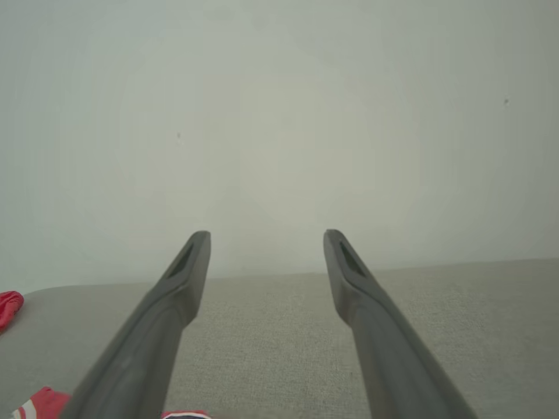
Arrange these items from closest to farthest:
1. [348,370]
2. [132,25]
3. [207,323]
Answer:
[348,370], [207,323], [132,25]

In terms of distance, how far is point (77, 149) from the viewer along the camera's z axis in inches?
23.63

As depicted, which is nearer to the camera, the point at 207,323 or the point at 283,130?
the point at 207,323

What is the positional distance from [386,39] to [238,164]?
1.014ft

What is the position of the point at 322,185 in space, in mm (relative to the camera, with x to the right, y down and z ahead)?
(77, -43, 510)

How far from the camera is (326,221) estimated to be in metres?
0.531

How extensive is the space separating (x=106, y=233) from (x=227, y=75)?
0.463 m

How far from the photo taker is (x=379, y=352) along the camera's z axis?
6.3 centimetres

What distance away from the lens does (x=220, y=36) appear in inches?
18.19

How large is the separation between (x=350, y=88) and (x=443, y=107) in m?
0.141

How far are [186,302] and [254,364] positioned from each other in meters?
0.221

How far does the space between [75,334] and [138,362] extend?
39.3cm

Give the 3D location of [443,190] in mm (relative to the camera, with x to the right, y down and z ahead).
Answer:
(266, -32, 465)

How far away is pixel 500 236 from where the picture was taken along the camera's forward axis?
1.542 ft

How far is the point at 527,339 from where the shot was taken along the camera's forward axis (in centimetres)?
24.7

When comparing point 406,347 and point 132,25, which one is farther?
point 132,25

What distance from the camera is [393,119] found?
1.465ft

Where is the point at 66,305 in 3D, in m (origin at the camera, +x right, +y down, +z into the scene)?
(-0.328, 0.148, 0.430)

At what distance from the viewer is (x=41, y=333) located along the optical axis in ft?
1.220

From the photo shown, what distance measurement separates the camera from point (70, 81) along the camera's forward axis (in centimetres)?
54.8

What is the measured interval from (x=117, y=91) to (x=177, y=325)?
0.595 m

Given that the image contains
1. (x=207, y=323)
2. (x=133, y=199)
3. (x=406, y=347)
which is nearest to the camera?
(x=406, y=347)

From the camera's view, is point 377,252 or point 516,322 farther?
point 377,252
